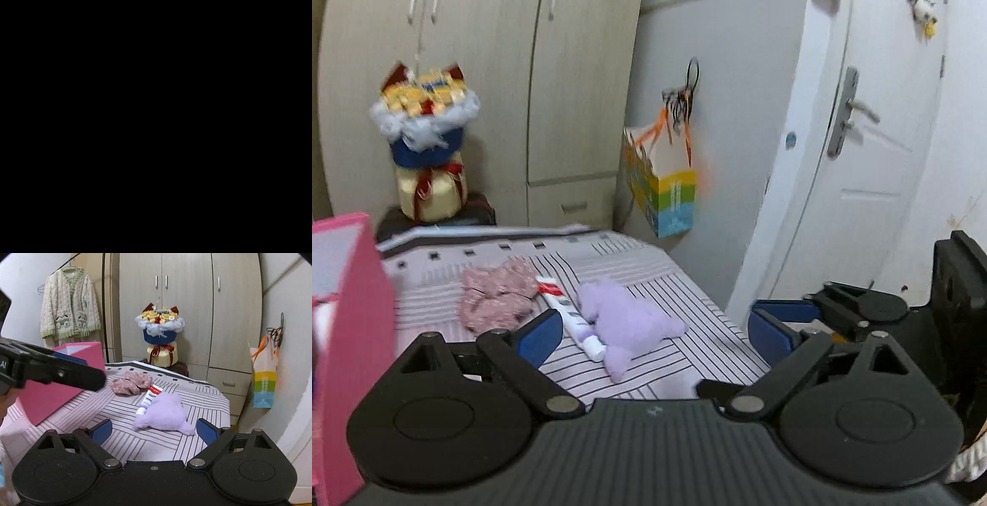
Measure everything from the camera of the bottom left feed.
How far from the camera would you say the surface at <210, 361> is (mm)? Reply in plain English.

Its depth is about 972 millimeters.

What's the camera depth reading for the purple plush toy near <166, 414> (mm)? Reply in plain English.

254 millimeters, roughly.

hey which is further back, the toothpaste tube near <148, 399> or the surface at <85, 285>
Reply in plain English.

the surface at <85, 285>

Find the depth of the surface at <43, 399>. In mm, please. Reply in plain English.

About 254 millimeters from the camera.

